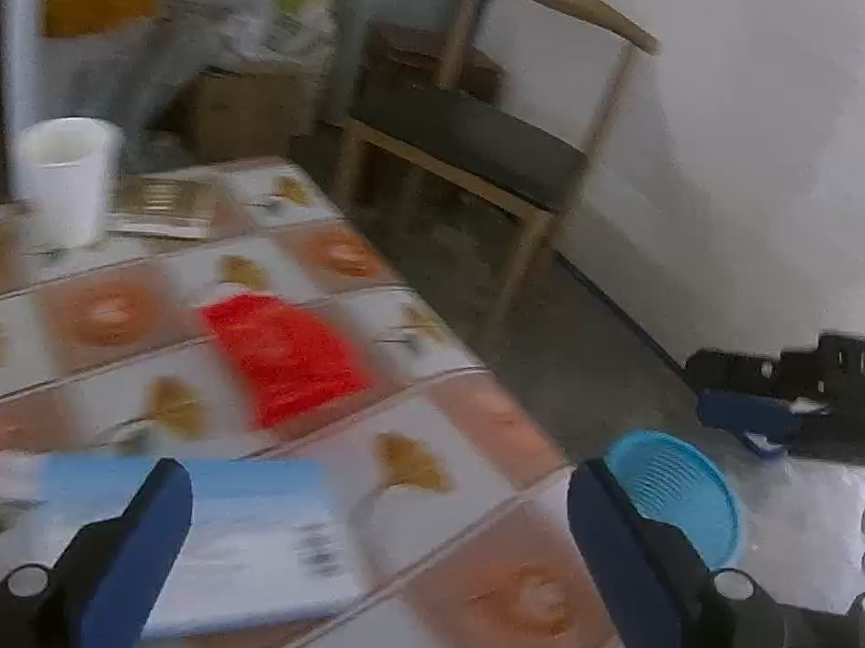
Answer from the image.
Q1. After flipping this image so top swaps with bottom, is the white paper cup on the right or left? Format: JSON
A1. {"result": "left"}

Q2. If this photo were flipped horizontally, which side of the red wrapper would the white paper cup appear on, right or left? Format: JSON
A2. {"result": "right"}

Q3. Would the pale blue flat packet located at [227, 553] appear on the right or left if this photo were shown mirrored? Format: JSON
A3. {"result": "right"}

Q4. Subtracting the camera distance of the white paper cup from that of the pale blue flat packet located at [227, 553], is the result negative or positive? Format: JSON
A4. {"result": "negative"}

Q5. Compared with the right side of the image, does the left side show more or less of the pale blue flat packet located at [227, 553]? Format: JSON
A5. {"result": "more"}

